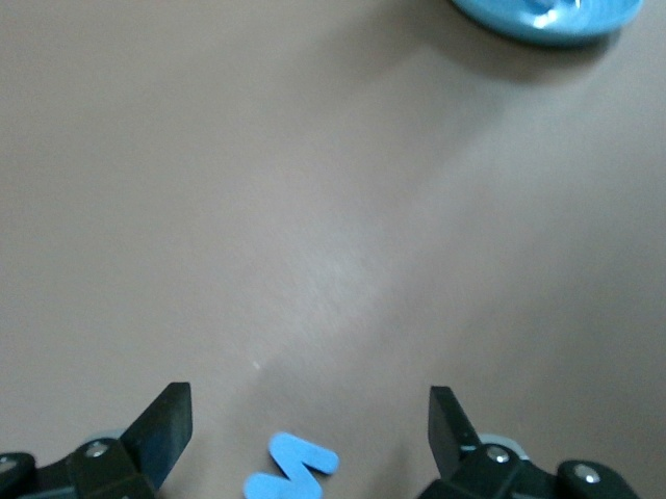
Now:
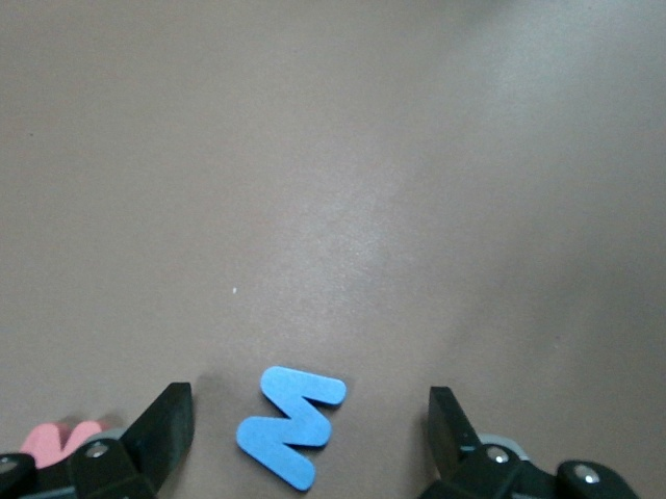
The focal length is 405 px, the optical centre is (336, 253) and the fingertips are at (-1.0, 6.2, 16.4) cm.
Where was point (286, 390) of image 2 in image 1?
[289, 454]
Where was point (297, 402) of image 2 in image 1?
[297, 467]
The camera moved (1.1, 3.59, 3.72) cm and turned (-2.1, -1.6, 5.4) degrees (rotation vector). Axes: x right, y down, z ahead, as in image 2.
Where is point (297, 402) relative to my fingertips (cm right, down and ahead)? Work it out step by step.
Same point in image 1: (297, 467)
Lens distortion: small
Corrected for the turn = (297, 467) rotated by (2.1, 1.6, -5.4) degrees = (328, 450)
Parallax in y = 450 − 402 = 48 px
Pixels from centre = 450 − 253 = 197 px
Depth = (focal length × move down − pixels from centre × move ahead) ÷ parallax = (405 × 3.59 − 197 × 3.72) ÷ 48 = (1453.95 − 732.84) ÷ 48 = 721.11 ÷ 48 = 15.0 cm
Right of the camera = (x − centre x) × depth ÷ focal length = (297 − 336) × 15.0 ÷ 405 = -1.4 cm
Down from the camera = (y − centre y) × depth ÷ focal length = (402 − 253) × 15.0 ÷ 405 = 5.5 cm
From the fingertips = (right, down, depth) − fingertips = (-1.4, 5.5, 15.0) − (-1.0, 6.2, 16.4) = (-0.4, -0.7, -1.4) cm
Between the fingers? yes
